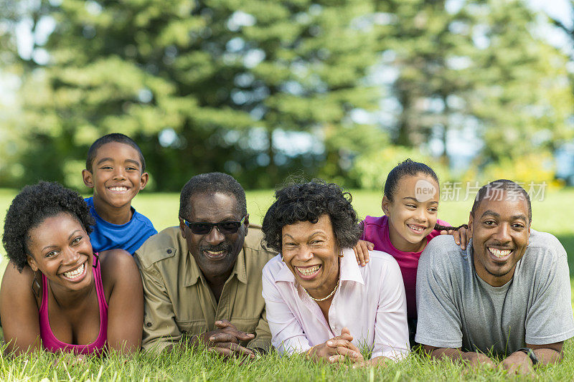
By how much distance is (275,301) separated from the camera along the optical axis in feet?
12.7

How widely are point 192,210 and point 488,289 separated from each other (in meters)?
2.14

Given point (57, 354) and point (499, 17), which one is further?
point (499, 17)

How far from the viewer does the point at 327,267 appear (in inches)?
143

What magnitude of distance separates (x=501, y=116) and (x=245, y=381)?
2824 cm

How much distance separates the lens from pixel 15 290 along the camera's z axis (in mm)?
3768

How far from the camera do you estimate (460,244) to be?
3.72 m

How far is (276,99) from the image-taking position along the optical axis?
74.0ft

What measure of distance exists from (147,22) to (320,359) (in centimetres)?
2173

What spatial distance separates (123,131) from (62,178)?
4463 millimetres

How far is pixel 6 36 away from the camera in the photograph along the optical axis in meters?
30.6

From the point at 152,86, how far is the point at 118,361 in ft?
64.7

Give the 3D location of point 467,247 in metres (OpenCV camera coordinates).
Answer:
(1.24, 0.39, 3.69)

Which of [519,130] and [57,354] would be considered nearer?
[57,354]

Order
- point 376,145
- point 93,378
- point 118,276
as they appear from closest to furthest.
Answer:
point 93,378, point 118,276, point 376,145

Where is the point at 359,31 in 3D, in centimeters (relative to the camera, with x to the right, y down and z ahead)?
(311, -691, 2314)

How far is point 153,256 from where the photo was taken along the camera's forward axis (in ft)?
13.5

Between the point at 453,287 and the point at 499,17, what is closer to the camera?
the point at 453,287

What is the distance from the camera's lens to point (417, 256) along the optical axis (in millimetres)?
4195

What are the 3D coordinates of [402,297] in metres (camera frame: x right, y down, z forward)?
(0.81, 0.74, 3.73)

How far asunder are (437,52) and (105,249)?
85.6ft

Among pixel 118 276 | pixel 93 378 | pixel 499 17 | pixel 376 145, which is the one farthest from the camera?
pixel 499 17

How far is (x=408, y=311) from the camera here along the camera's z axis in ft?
14.0
